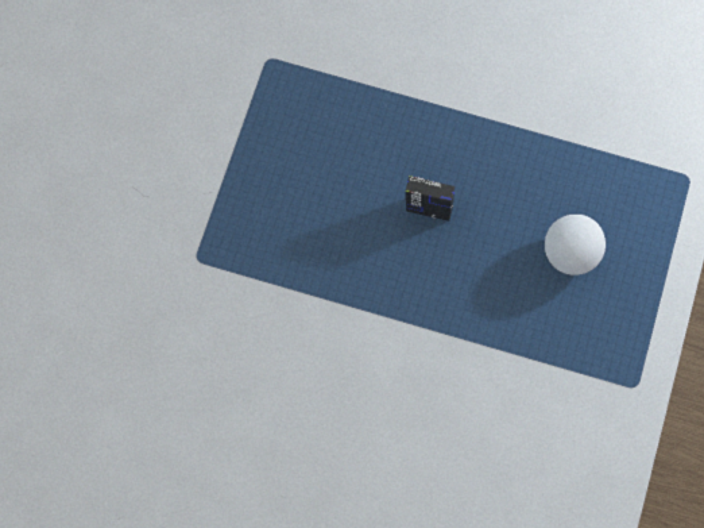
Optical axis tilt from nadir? 16 degrees
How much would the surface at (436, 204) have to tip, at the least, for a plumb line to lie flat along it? 1 degree
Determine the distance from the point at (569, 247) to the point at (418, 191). 14.8 centimeters
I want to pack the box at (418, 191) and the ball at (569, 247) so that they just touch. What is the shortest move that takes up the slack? 9.3 centimeters
